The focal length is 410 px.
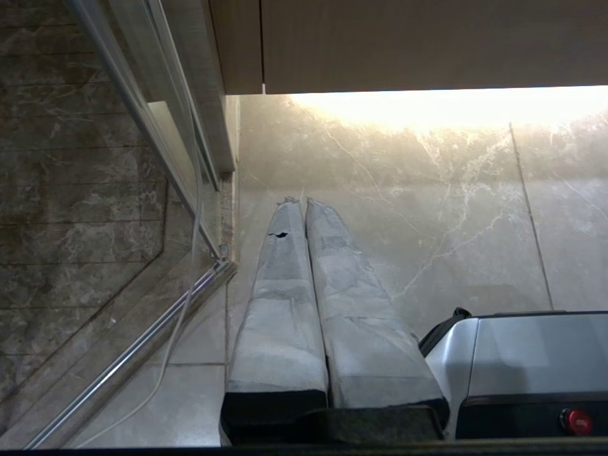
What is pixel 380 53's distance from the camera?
577 millimetres

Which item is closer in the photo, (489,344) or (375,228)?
(489,344)

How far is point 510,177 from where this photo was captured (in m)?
0.869

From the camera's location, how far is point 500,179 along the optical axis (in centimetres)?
86.5

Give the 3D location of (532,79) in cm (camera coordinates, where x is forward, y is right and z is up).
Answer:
(66.1, 34.4, 22.5)

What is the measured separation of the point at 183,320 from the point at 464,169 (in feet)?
2.052

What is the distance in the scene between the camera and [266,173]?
0.836 metres

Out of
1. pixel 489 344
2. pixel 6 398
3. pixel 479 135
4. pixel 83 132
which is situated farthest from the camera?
pixel 479 135

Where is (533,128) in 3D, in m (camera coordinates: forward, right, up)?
(0.909, 0.474, 0.207)

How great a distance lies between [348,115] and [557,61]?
14.94 inches

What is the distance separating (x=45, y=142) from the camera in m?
0.782

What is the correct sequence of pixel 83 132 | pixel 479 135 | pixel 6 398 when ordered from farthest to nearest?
pixel 479 135 > pixel 83 132 > pixel 6 398

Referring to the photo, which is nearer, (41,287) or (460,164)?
(41,287)

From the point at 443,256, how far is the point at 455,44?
1.255 feet

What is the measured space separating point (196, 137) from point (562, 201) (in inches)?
28.44

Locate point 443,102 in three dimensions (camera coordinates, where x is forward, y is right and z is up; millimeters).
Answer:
(915, 291, 268)

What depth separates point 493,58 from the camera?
0.608m

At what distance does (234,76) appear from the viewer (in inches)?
23.46

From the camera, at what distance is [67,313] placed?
0.668 meters

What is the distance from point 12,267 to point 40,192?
0.151 meters

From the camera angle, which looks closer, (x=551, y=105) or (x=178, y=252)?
(x=178, y=252)

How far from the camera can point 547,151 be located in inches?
35.20

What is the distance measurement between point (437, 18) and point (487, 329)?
38.4 cm
